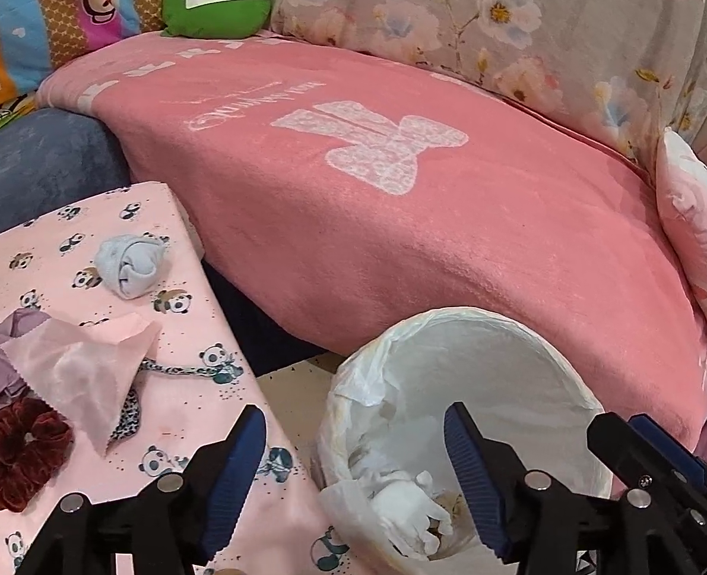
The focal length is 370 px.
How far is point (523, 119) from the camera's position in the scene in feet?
2.240

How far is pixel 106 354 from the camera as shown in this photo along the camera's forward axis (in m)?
0.212

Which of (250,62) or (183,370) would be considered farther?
(250,62)

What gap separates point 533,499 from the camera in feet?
0.215

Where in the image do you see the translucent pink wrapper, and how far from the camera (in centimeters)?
(81, 367), 19.9 centimeters

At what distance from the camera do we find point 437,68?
2.701 feet

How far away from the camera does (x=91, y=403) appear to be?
191mm

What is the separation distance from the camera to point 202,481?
0.075 m

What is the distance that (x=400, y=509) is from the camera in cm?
34.4

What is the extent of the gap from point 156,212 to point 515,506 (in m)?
0.414

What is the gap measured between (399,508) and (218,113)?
0.553 metres

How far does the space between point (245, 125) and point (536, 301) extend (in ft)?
1.314

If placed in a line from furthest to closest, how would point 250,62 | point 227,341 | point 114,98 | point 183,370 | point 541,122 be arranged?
point 541,122 > point 250,62 > point 114,98 > point 227,341 > point 183,370

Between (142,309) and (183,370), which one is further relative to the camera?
(142,309)

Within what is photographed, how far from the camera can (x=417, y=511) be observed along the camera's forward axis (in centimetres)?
34.5

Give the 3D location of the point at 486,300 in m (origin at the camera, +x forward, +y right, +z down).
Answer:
(0.337, 0.128, 0.011)

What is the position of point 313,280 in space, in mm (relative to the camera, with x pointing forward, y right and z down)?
(430, -47, -9)

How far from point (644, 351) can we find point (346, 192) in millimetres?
369
